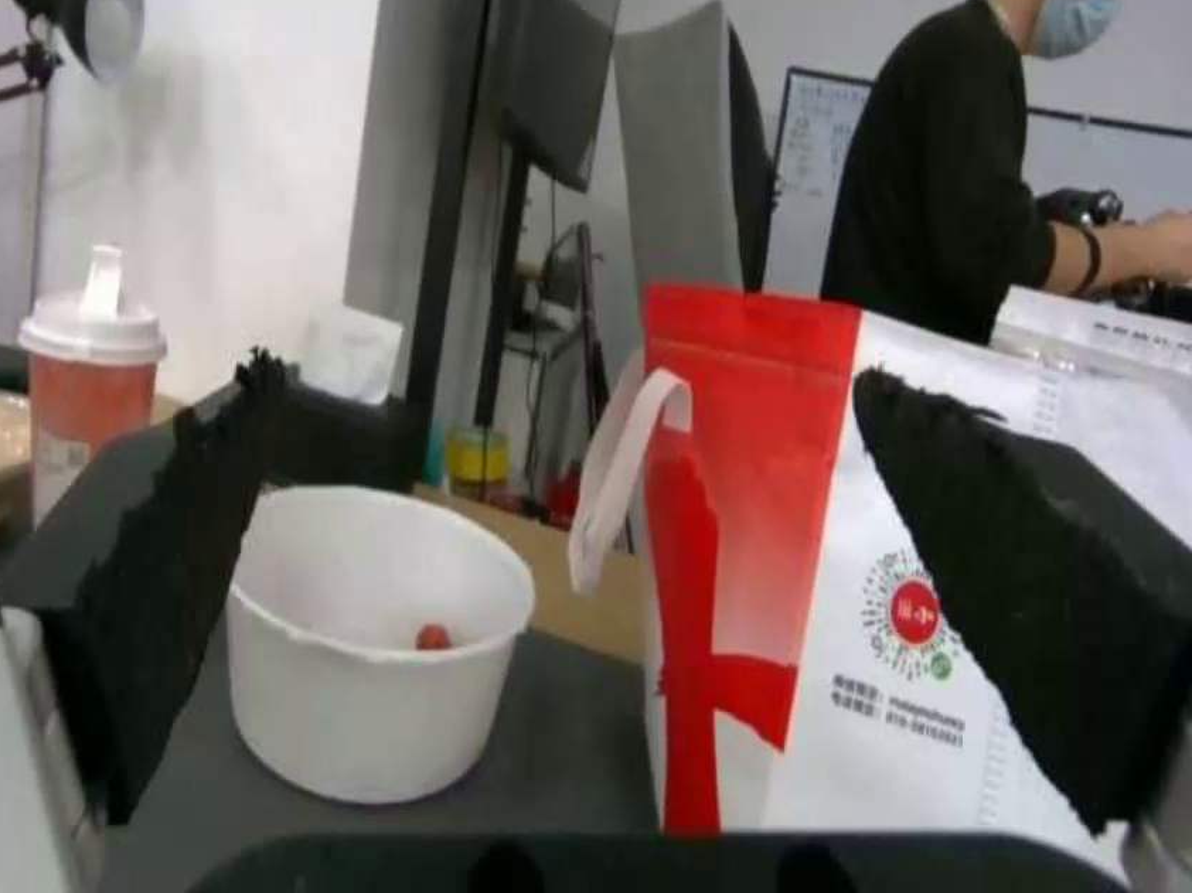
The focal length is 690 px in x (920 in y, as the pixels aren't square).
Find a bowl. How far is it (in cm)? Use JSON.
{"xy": [358, 718], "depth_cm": 40.5}
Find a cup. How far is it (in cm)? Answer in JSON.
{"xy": [95, 343], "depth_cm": 44.8}
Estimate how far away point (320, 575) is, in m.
0.572
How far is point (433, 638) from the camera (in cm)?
54.8
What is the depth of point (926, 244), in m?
1.105
